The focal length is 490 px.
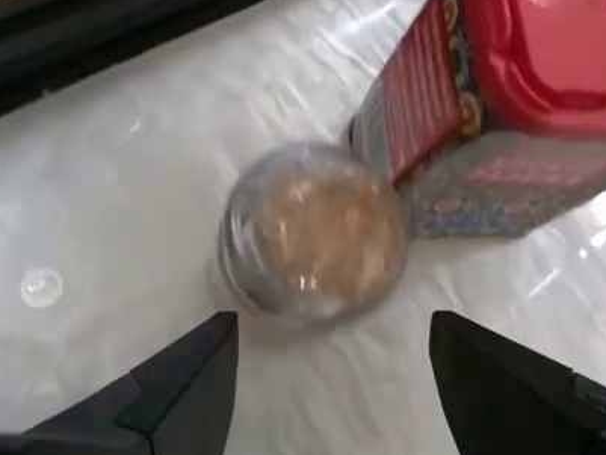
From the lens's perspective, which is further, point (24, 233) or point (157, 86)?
point (157, 86)

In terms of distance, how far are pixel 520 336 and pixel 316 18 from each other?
133 millimetres

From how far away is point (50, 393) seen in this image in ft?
0.422

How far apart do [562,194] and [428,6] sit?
0.212 ft

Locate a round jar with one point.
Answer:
[315, 251]

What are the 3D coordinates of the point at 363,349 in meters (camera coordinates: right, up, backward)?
(0.019, -0.038, -0.152)

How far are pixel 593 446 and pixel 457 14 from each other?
81mm

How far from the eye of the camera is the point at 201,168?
0.156 m

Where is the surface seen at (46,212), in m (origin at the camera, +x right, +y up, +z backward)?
(-0.075, 0.004, -0.141)

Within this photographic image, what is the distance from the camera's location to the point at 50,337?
0.133 meters

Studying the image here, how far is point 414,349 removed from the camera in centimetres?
15.6

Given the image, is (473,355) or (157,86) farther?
(157,86)

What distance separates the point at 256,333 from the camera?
0.478ft

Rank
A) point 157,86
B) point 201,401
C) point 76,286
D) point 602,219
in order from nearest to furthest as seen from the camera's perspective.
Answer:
point 201,401, point 76,286, point 157,86, point 602,219

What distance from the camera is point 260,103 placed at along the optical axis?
16.7 cm

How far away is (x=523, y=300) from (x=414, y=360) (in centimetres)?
4.7

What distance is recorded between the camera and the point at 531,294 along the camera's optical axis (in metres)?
0.172

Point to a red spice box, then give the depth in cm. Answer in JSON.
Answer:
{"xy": [559, 91], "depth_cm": 8.6}

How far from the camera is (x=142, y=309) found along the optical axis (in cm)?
14.0
